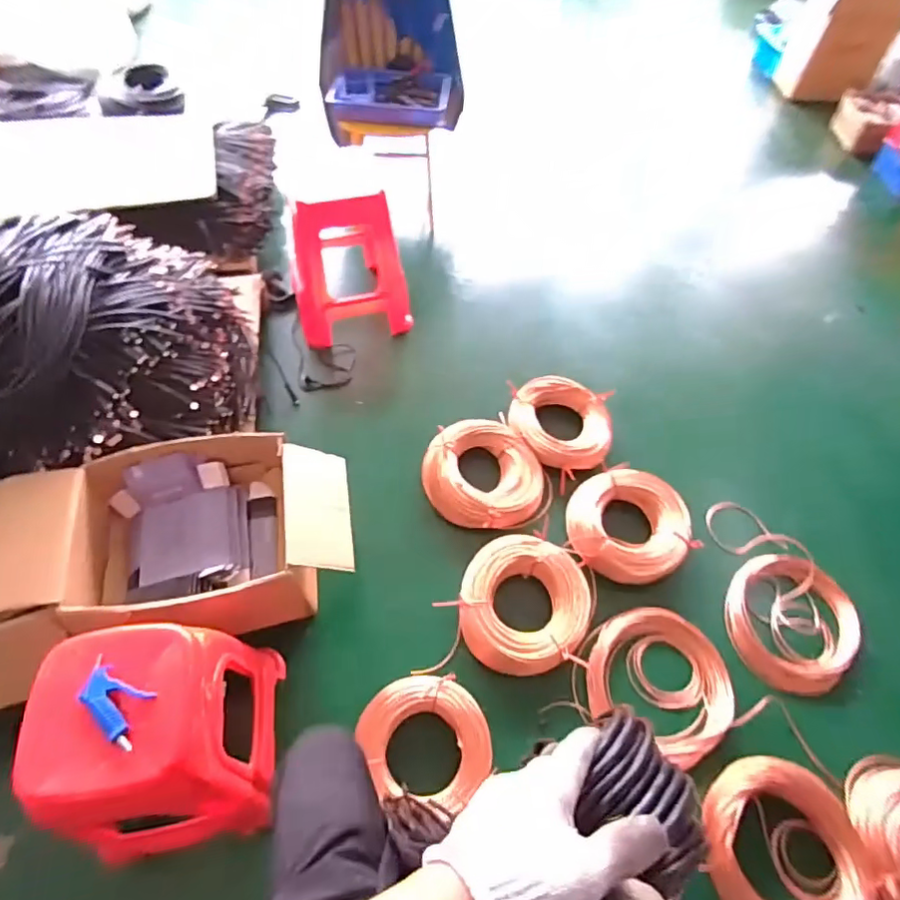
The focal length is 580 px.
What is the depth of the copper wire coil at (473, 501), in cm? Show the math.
Edge pixels: (420, 475), (545, 475)
Physical size ≈ 39.2 cm
Apparent size = 545 − 420 = 125 px
Depth = focal length × physical size / apparent size = 580 × 39.2 / 125 = 181.9 cm
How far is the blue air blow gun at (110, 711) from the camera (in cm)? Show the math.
Edge pixels: (97, 658), (155, 698)
Physical size ≈ 12.2 cm
Apparent size = √((155 − 97)² + (698 − 658)²) = 70 px
Depth = focal length × physical size / apparent size = 580 × 12.2 / 70 = 101.1 cm
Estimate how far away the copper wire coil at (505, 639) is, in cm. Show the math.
Edge pixels: (525, 534), (525, 677)
Physical size ≈ 40.3 cm
Apparent size = 677 − 534 = 143 px
Depth = focal length × physical size / apparent size = 580 × 40.3 / 143 = 163.5 cm
